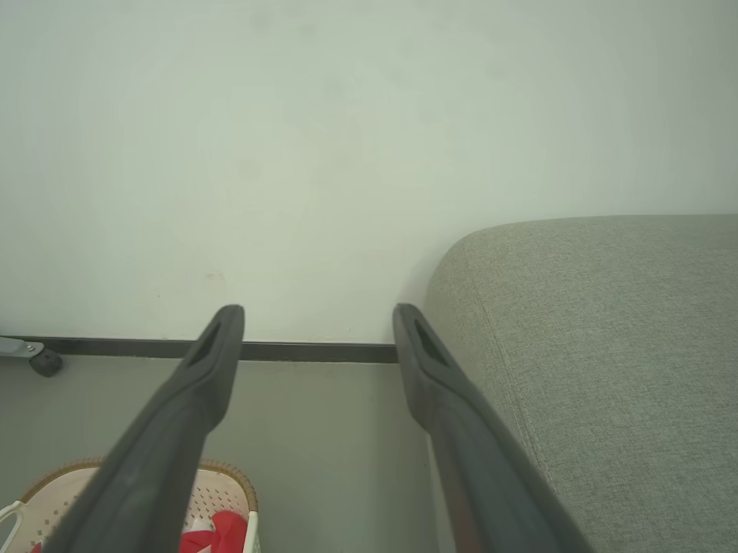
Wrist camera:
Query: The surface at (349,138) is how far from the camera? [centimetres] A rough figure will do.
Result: About 51 cm.
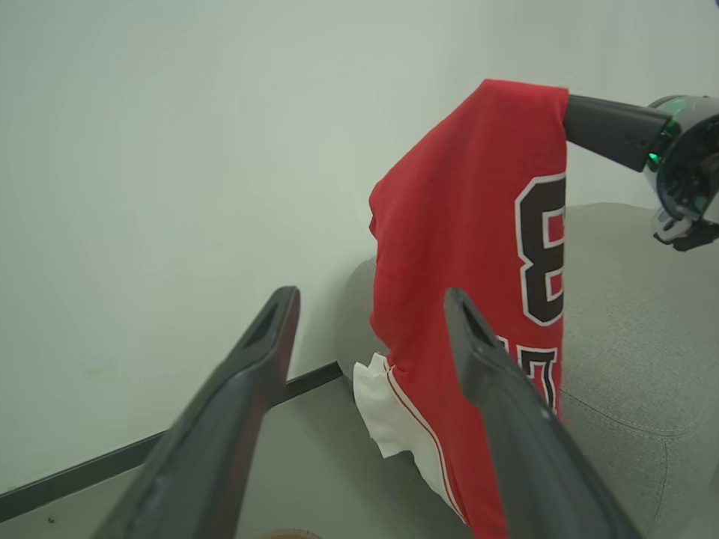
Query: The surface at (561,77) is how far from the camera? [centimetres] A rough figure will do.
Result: About 87 cm.
